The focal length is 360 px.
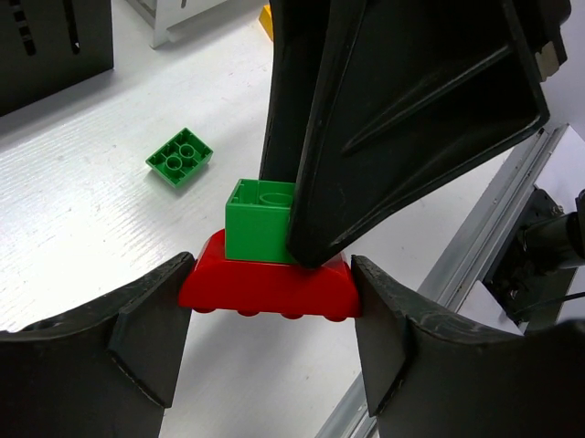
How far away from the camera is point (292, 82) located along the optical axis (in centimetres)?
13.6

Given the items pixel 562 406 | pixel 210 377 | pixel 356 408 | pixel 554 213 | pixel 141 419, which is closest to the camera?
pixel 562 406

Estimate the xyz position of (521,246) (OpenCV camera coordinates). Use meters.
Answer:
(0.295, 0.031, 0.444)

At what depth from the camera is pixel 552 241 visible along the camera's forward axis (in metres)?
0.413

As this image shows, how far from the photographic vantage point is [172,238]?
296 mm

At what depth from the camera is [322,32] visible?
0.134 metres

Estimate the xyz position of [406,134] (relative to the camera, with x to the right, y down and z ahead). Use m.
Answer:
(0.034, -0.024, 0.100)

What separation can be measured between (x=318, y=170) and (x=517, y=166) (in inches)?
21.46

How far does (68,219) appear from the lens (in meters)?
0.270

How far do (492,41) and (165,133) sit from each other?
11.19 inches

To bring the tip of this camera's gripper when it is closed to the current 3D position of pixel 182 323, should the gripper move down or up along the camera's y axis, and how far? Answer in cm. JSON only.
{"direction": "down", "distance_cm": 2.0}

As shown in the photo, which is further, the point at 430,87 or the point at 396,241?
the point at 396,241

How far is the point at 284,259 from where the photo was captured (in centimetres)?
11.5

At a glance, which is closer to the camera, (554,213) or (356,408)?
(356,408)

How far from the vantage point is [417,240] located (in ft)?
1.311

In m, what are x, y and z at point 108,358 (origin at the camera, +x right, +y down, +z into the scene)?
(-0.038, 0.029, 0.077)

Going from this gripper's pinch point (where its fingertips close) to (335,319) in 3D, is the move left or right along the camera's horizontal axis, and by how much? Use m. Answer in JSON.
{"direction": "right", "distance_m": 0.022}

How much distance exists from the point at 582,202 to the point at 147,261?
44.0 centimetres

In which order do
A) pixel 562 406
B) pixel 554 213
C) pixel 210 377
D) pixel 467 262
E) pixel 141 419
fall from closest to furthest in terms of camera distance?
pixel 562 406 < pixel 141 419 < pixel 210 377 < pixel 467 262 < pixel 554 213

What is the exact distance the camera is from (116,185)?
0.292 meters

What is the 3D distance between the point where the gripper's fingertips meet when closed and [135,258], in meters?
0.173

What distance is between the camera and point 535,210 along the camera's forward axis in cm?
48.5

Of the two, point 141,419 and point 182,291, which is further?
point 182,291

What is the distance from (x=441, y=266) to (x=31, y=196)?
1.302 ft

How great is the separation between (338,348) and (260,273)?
0.780ft

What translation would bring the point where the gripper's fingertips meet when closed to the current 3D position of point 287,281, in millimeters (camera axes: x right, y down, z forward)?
(6, 2, -34)
